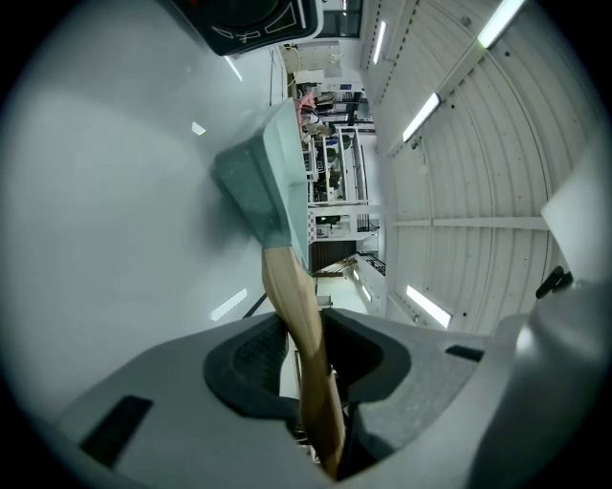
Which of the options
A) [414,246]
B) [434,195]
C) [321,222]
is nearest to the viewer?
[434,195]

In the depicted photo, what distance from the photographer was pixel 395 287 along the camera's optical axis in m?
3.574

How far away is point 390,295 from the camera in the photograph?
352.6 cm

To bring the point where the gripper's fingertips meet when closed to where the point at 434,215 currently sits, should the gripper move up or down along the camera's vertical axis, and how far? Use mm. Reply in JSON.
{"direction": "up", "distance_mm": 552}

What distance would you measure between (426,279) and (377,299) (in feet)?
9.465

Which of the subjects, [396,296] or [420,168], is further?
[396,296]

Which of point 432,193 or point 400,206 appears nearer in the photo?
point 432,193

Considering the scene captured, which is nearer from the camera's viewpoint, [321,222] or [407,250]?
[407,250]

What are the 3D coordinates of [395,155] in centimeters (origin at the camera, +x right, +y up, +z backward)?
(238.2, 230.9, -309.1)

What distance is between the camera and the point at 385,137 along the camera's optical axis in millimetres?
3199

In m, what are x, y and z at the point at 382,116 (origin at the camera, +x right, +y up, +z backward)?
(2.225, 3.590, -3.030)

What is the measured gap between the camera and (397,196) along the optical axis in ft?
11.135

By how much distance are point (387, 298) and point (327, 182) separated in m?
3.575

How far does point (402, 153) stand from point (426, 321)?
375.7cm

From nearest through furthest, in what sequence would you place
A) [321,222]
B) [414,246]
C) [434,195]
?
[434,195]
[414,246]
[321,222]

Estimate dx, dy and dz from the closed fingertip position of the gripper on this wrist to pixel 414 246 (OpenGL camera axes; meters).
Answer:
(2.407, -0.040, -2.624)

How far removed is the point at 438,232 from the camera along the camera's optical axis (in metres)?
1.955

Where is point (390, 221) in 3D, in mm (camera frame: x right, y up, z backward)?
(2294, 579, -3510)

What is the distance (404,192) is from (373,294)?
3.770 meters

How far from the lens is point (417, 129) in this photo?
166.4 cm

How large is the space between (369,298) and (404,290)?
209.8 centimetres

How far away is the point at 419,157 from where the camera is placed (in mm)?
2203

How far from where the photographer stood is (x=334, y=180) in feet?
10.614

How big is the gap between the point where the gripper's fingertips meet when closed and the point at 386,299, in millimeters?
4601

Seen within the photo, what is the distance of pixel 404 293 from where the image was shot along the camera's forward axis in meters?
3.087

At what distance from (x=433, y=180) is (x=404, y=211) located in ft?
3.857
